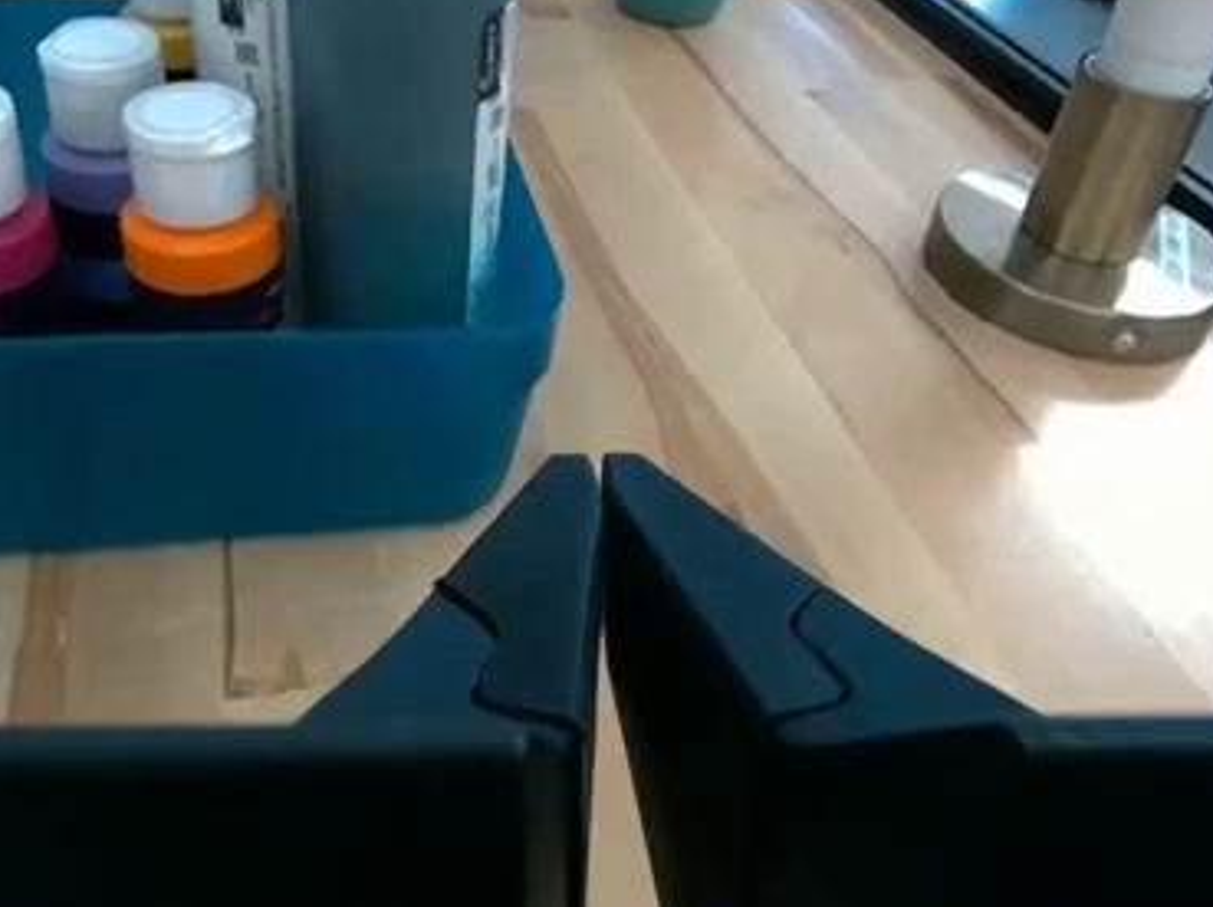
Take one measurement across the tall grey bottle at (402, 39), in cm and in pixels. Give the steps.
True size ≈ 4.6 cm
Edge pixels: (290, 39), (511, 39)
Size in the image = 511 - 290 = 221 px
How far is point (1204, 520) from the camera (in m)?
0.292
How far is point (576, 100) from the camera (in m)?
0.471
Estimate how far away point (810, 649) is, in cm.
6.6
